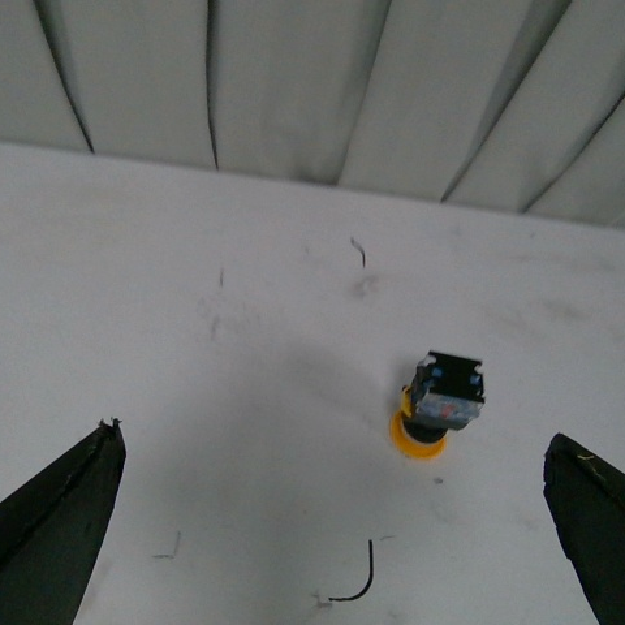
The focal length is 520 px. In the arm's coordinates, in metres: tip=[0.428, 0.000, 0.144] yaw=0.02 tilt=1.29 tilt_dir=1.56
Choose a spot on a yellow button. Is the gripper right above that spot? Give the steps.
Yellow button: at (439, 410)
Spot straight below the gripper: below the picture
Gap right in the picture ≈ 0.100 m
Gap up in the picture ≈ 0.113 m
Picture right, in the arm's axes = (cos(yaw), sin(yaw)) = (cos(0.02), sin(0.02)) = (1.000, 0.020)
Picture up, in the arm's axes = (-sin(yaw), cos(yaw)) = (-0.020, 1.000)
Move = gap right × picture right + gap up × picture up = 0.100 × (1.000, 0.020) + 0.113 × (-0.020, 1.000) = (0.098, 0.115) m
New position = tip + move = (0.428, 0.000) + (0.098, 0.115) = (0.526, 0.115) m
Distance to move = √(0.098² + 0.115²) = 0.151 m
Lined up (within 0.02 m)? 0.151 ≥ 0.02, so no
